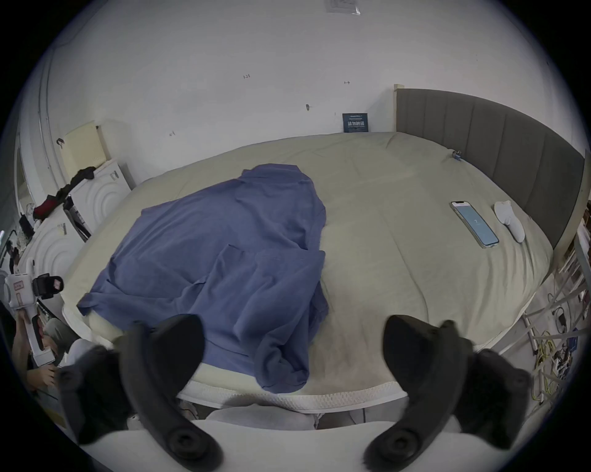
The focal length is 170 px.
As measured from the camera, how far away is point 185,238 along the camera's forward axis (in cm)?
34.4

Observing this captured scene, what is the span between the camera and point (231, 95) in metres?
0.813

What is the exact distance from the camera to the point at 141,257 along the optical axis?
1.044 feet

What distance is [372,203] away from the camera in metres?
0.336

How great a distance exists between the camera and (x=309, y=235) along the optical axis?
11.55 inches

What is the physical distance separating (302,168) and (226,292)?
0.419m

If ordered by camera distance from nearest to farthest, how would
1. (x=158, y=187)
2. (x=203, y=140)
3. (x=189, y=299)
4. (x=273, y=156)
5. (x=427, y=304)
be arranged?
(x=427, y=304) < (x=189, y=299) < (x=273, y=156) < (x=158, y=187) < (x=203, y=140)

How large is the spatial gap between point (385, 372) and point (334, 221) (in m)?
0.252

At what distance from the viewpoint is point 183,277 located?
10.38 inches

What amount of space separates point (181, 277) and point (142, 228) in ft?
1.118

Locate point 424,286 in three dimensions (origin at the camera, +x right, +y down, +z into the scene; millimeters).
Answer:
(177, 69, 191)

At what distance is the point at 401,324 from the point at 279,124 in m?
1.186

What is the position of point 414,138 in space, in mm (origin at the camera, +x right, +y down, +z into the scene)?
(582, -478, 638)

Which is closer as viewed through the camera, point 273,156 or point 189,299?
point 189,299

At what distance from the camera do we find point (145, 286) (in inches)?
9.77

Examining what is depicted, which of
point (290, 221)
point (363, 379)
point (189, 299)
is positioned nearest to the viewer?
point (363, 379)

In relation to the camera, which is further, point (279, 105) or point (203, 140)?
point (203, 140)

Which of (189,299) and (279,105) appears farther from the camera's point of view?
(279,105)

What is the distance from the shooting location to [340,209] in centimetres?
33.7

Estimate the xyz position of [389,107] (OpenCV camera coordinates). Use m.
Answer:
(0.631, -0.872, 0.857)

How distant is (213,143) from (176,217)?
2.828 ft

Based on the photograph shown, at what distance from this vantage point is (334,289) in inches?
8.64

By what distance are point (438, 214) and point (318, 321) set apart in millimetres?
318
